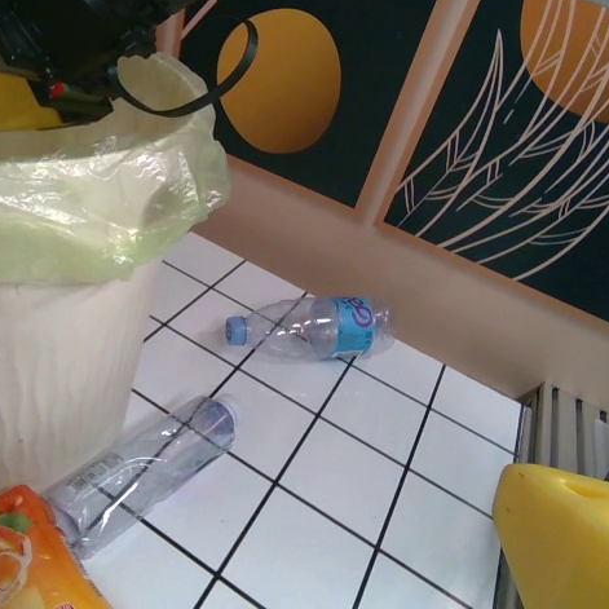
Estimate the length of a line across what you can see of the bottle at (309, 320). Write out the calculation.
Actual size ≈ 6.9 cm
Edges: (309, 298), (309, 357)
Size in pixels = 357 - 298 = 59 px
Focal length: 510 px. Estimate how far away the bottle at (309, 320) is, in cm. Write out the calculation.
Distance from the camera = focal length * actual size / size in pixels = 510 * 6.9 / 59 = 59.6 cm
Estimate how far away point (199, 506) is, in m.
0.427
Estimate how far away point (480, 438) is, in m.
0.558
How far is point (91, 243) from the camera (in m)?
0.227
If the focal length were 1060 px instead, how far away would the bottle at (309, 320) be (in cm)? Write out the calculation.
Distance from the camera = focal length * actual size / size in pixels = 1060 * 6.9 / 59 = 124.0 cm
